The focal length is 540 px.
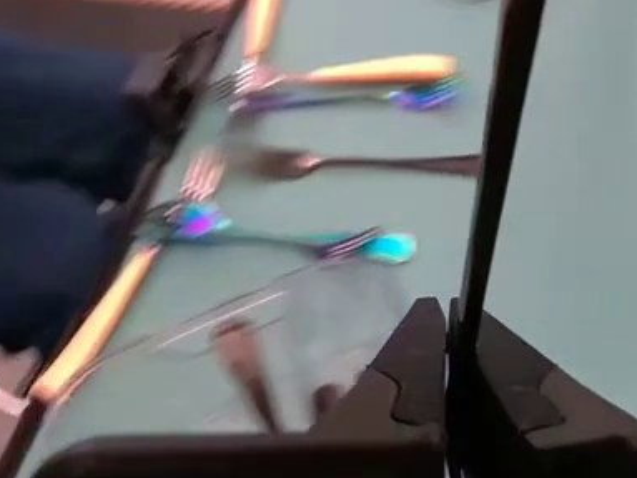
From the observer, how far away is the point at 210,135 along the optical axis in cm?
45.1

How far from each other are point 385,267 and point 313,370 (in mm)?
81

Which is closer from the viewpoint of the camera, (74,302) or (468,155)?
(468,155)

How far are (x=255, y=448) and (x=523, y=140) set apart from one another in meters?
0.38

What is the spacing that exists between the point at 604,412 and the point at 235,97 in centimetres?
43.7

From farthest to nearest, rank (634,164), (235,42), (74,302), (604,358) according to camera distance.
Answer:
(235,42)
(74,302)
(634,164)
(604,358)

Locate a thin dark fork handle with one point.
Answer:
(503, 129)

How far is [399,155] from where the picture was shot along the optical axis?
39.5 centimetres

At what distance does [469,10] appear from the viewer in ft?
1.46

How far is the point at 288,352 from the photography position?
35.1 centimetres

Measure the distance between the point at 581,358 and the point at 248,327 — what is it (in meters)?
0.21

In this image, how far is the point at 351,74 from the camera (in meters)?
0.43

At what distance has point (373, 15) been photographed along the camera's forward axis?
0.47m

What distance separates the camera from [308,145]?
0.42 meters

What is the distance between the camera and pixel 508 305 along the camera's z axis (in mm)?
326

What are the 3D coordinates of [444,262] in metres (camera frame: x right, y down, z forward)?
(0.084, 0.015, 0.350)

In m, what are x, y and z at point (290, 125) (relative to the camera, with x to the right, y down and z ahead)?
(-0.021, -0.089, 0.434)

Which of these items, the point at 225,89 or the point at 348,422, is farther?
the point at 225,89
